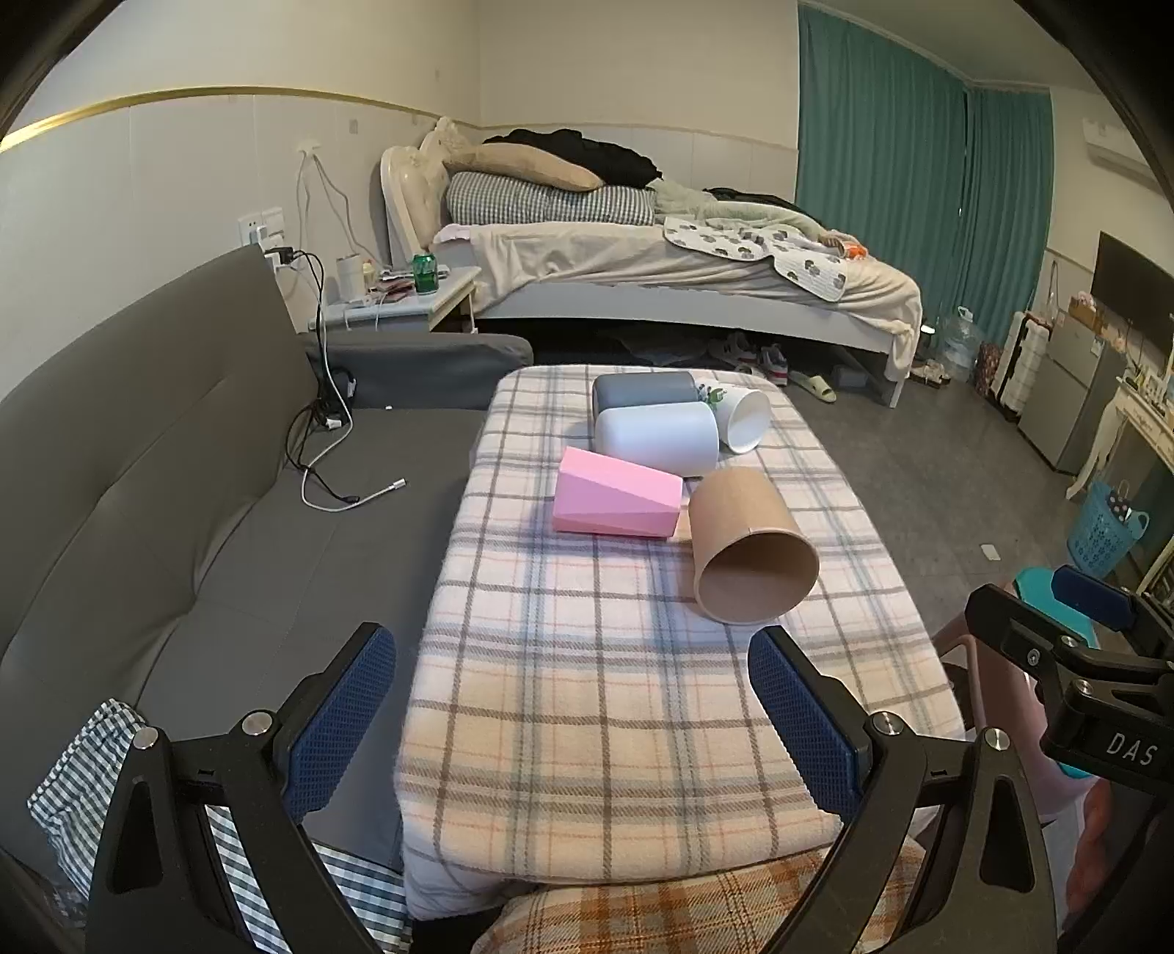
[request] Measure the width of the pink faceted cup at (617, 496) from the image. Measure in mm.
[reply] Around 58mm across.
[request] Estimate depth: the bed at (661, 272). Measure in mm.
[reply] It's 1430mm away.
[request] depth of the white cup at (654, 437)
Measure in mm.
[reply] Maybe 381mm.
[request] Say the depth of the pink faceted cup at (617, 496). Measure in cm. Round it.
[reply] I'd say 34cm.
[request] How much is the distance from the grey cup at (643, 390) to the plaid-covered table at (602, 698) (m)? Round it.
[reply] Around 0.30m, point to point.
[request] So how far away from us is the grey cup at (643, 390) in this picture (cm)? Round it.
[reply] Somewhere near 44cm.
